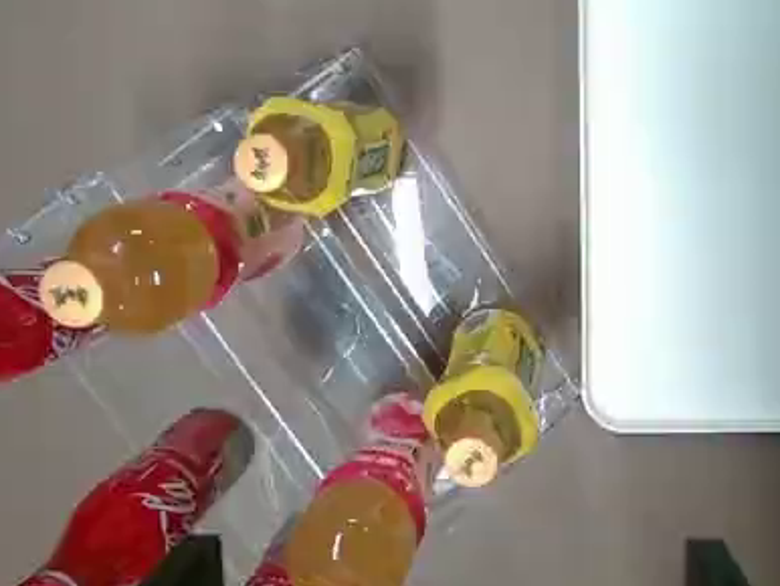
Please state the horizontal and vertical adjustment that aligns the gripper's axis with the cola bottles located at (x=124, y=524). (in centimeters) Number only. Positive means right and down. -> (-17.7, 8.7)
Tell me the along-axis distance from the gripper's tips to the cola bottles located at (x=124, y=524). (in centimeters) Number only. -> 20.7
